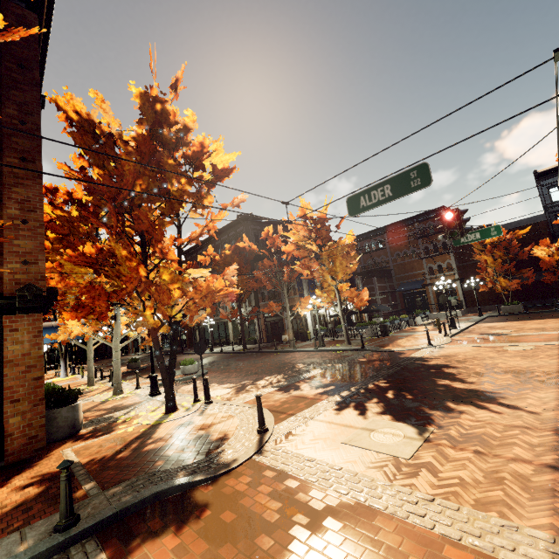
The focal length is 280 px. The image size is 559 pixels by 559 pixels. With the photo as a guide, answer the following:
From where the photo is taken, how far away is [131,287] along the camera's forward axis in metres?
7.62

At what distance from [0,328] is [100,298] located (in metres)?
2.35

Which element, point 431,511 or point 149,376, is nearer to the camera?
point 431,511

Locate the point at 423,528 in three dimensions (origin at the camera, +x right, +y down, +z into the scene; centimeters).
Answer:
(165, 286, 321)

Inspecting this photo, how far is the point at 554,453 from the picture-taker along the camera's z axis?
425 cm

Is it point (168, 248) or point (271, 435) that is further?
point (168, 248)

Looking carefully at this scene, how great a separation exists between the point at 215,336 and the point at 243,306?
787 cm

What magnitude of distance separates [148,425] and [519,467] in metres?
8.34

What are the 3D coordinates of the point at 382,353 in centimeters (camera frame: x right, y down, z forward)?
(542, 390, 1477)

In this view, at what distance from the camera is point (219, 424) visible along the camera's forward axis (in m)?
7.57

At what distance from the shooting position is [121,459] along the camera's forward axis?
5945mm

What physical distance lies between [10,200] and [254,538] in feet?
31.8

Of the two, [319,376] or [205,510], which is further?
[319,376]

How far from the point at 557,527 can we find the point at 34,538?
21.1 feet

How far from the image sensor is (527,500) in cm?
343

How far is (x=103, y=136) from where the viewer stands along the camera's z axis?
7969mm

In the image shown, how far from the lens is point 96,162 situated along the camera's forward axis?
8.92 m

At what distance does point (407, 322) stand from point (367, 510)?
23647mm

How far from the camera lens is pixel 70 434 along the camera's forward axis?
779 centimetres

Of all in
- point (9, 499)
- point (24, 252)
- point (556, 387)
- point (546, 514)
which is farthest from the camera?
point (24, 252)

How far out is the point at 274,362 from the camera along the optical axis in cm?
1677

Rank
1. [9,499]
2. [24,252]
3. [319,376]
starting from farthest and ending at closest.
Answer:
[319,376]
[24,252]
[9,499]

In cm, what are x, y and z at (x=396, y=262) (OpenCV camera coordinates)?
(1530, -222, 3641)
